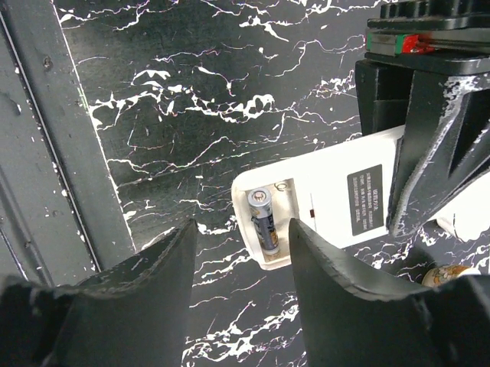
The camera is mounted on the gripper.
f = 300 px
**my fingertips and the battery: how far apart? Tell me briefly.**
Around 2.3 centimeters to the battery.

